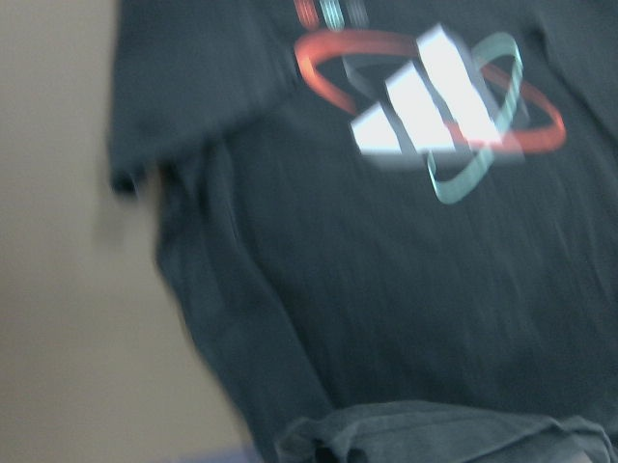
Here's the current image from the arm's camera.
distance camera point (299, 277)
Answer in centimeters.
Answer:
Looks like 33cm.
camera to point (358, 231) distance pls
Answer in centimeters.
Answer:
Point (358, 231) sits about 35cm away.
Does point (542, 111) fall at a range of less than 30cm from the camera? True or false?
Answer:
False
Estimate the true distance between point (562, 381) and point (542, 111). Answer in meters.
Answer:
Roughly 0.25m in a straight line.
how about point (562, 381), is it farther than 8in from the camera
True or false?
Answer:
True
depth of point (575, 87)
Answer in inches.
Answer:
The camera is 18in from point (575, 87).
